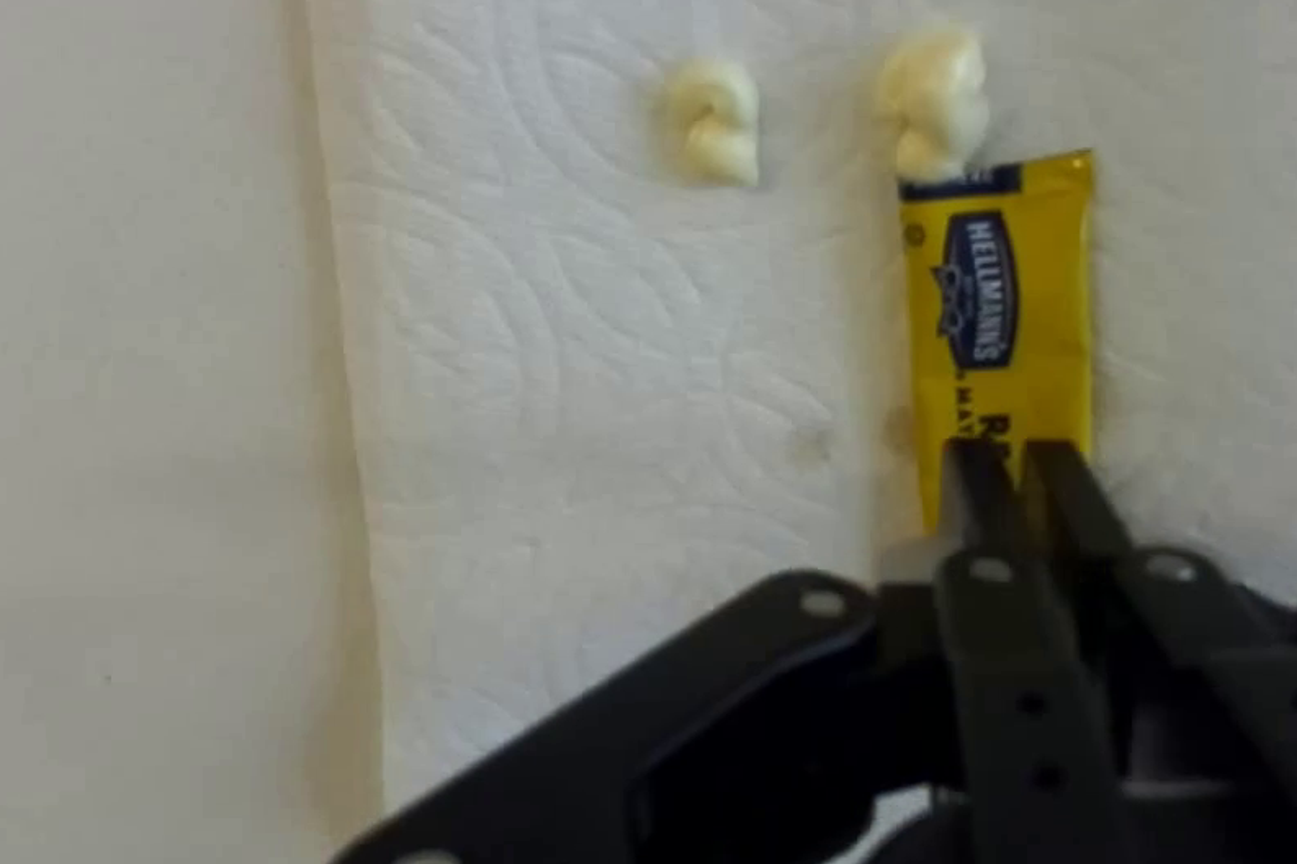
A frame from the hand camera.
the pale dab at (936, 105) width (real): 1.6 cm
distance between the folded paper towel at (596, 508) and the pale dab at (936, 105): 8.6 cm
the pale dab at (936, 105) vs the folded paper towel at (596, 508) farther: The folded paper towel
